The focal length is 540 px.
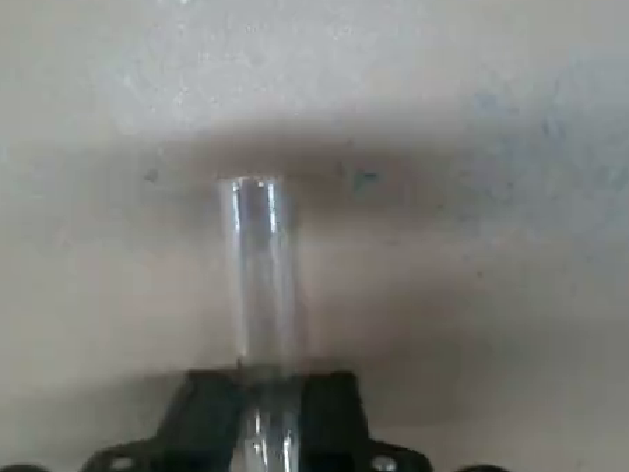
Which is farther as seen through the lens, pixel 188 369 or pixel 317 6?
pixel 188 369

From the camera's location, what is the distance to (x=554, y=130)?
151mm

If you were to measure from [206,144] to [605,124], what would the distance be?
0.11 metres

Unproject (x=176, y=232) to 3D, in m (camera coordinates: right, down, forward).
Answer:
(-0.040, -0.001, 0.157)

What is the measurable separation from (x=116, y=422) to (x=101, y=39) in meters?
0.12

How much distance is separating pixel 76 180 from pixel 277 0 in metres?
0.08

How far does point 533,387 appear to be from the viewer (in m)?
0.17

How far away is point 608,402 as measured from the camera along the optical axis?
0.17 metres

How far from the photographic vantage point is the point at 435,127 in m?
0.15

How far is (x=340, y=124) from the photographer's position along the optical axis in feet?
0.49

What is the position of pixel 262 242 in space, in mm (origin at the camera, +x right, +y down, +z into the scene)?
(-15, 2, 155)

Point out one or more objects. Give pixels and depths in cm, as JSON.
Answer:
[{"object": "thermometer", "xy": [257, 267], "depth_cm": 15.6}]

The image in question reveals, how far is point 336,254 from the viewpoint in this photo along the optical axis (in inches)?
6.21

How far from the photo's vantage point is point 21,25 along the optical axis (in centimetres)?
14.6

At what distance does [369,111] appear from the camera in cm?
15.0

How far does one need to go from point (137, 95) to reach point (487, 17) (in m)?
0.10
